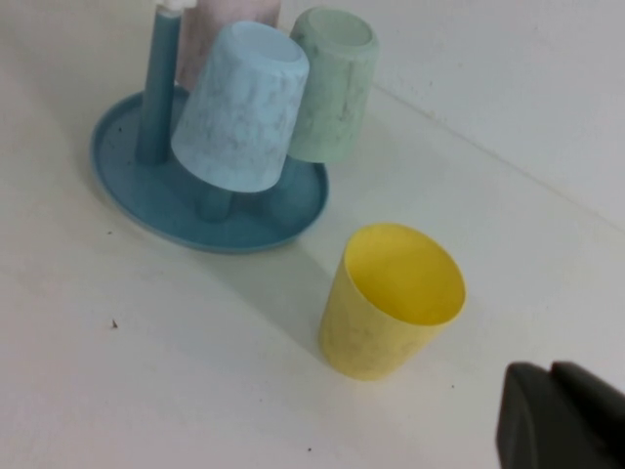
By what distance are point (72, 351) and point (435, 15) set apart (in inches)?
18.08

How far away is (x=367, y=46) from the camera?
1.286 ft

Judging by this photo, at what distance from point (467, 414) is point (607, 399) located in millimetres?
322

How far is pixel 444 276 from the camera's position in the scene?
37.1 centimetres

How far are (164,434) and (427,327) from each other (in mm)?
157

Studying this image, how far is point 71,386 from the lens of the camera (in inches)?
13.10

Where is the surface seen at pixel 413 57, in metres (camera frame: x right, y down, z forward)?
(0.108, -0.199, 0.624)

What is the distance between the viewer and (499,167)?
626mm

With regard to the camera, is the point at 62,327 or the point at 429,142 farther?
the point at 429,142

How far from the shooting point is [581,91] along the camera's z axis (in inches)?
22.34

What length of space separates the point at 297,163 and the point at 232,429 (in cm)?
22.9

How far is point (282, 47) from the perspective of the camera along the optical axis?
360 millimetres

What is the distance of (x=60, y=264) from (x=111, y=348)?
7.0 centimetres

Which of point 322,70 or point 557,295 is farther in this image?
point 557,295

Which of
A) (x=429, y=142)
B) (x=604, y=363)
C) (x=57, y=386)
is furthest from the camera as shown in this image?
(x=429, y=142)

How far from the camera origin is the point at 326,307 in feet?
1.24

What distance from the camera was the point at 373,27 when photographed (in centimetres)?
62.6

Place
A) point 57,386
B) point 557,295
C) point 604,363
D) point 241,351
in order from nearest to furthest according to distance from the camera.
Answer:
1. point 57,386
2. point 241,351
3. point 604,363
4. point 557,295

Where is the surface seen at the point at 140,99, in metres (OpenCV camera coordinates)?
(-0.145, -0.126, 0.506)

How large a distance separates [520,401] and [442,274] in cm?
27.1

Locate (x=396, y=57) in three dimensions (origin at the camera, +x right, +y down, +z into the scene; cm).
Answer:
(9.2, -20.2, 63.3)

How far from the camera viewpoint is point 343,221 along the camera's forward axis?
0.49m

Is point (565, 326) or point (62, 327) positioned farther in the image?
point (565, 326)
